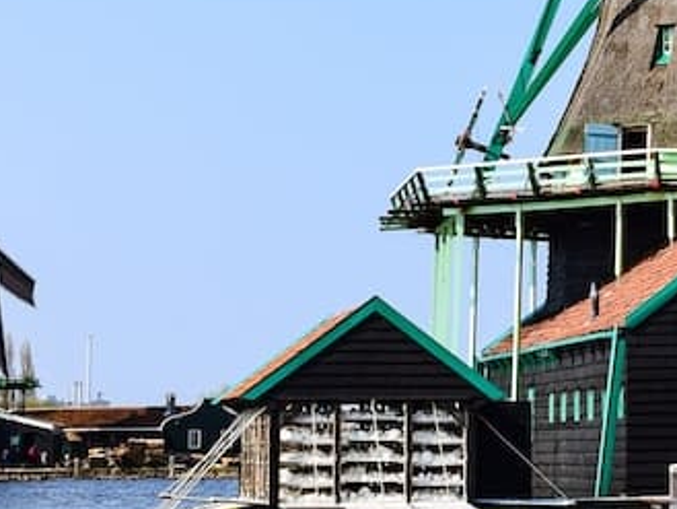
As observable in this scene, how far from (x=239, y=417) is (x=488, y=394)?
3901 mm

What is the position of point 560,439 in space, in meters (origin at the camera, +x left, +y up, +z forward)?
(-3.77, -3.14, 44.94)

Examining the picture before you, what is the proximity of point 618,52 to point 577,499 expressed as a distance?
55.3 feet

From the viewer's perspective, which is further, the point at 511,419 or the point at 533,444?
the point at 533,444

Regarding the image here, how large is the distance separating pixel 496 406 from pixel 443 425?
112 centimetres

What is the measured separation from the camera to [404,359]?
36492mm

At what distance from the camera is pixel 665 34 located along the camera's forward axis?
52665mm

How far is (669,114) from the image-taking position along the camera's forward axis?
51.2m

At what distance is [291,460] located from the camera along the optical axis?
120ft

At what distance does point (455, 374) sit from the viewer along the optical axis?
3663 centimetres

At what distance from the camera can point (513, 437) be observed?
1498 inches

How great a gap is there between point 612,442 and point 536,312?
14698mm

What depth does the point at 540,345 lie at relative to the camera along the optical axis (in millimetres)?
46231

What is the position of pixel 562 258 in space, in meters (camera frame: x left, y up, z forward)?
(-4.48, -0.08, 52.92)

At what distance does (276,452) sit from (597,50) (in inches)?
805

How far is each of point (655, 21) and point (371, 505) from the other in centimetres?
1934

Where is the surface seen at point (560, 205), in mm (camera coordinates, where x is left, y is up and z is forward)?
(-4029, 895, 48056)

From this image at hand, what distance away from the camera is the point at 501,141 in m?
53.4

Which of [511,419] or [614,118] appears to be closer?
[511,419]

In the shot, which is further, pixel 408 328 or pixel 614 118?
pixel 614 118

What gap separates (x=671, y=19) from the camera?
52.5m
